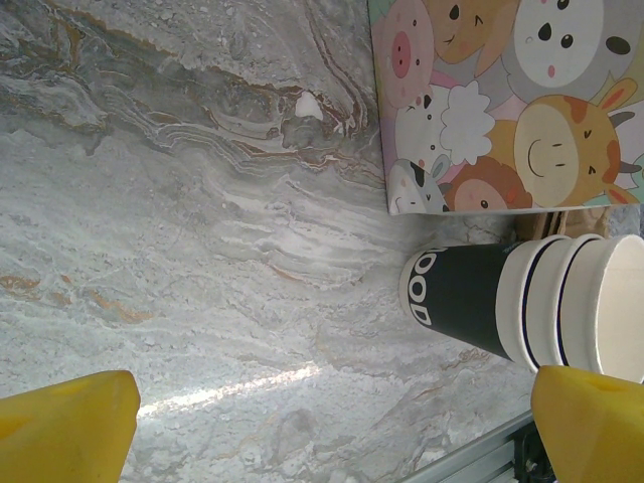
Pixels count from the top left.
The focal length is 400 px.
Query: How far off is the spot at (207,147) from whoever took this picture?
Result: Approximately 22.8 centimetres
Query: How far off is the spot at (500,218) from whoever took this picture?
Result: Approximately 38.9 centimetres
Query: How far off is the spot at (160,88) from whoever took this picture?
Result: Approximately 21.3 centimetres
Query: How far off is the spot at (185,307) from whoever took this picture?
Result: Approximately 22.3 centimetres
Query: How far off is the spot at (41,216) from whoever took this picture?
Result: Approximately 18.5 centimetres
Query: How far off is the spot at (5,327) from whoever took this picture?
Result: Approximately 17.9 centimetres
